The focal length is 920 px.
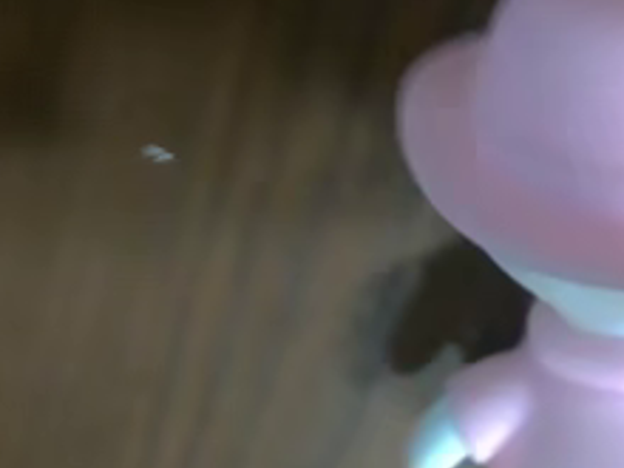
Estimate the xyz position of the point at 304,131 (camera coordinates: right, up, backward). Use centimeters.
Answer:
(-0.1, 1.7, -15.8)

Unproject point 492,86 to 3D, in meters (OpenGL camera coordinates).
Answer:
(0.022, 0.018, -0.111)

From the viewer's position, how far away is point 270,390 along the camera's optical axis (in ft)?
0.555

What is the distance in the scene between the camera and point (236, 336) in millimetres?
168

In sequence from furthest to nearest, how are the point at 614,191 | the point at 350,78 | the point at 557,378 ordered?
the point at 350,78 > the point at 557,378 > the point at 614,191

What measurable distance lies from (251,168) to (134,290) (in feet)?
0.100

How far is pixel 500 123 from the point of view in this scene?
0.110 meters

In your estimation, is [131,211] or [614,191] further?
[131,211]

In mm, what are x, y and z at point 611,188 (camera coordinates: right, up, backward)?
(34, 5, -102)

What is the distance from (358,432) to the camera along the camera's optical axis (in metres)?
0.169

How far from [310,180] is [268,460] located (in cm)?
5.4

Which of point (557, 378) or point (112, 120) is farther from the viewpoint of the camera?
point (112, 120)

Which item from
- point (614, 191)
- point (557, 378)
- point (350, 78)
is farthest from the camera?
point (350, 78)

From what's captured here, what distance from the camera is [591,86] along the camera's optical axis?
102mm

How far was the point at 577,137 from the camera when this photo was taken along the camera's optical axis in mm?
103

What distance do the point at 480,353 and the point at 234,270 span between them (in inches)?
1.80

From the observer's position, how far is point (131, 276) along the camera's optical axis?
0.553 ft

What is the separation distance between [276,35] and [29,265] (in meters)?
0.059

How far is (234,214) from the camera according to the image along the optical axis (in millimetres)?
163

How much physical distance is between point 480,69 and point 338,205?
50mm

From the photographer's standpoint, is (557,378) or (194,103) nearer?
(557,378)

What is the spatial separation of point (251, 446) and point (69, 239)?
49 millimetres

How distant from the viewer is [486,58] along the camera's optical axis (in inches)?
4.52
